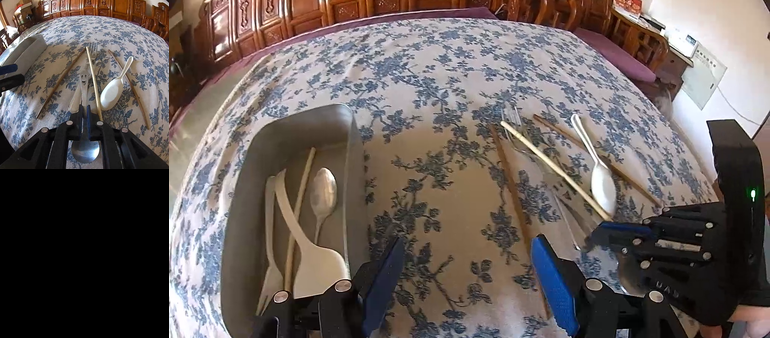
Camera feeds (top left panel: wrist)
The Euclidean distance from the smiley-face handle located at x=84, y=83 to the pale chopstick located at x=95, y=83 measures 2.0 cm.
Straight-line distance, the metal fork located at x=92, y=52 to the white plastic spoon located at x=111, y=95: 13.1 cm.
The camera's distance to point x=148, y=75 comes out to 15.2 cm.
